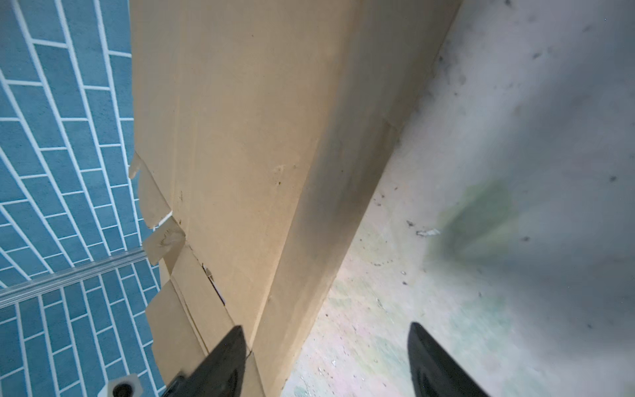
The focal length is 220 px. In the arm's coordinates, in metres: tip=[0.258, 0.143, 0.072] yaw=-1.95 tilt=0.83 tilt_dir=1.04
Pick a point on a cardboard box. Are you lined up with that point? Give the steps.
Cardboard box: at (276, 90)
Going straight down, the gripper lands at: (393, 273)
Offset right in the image ≈ -0.086 m
Offset up in the image ≈ 0.096 m
Image right, in the arm's axes = (cos(yaw), sin(yaw)) = (cos(-1.95), sin(-1.95)) = (-0.370, -0.929)
Image up, in the arm's axes = (-sin(yaw), cos(yaw)) = (0.929, -0.370)
Move = offset right × image right + offset up × image up = -0.086 × (-0.370, -0.929) + 0.096 × (0.929, -0.370) = (0.121, 0.044) m
Target = tip + move = (0.258, 0.143) + (0.121, 0.044) = (0.379, 0.187) m
Length of the move = √(0.121² + 0.044²) = 0.129 m
Lined up (within 0.02 m)? 0.129 ≥ 0.02, so no
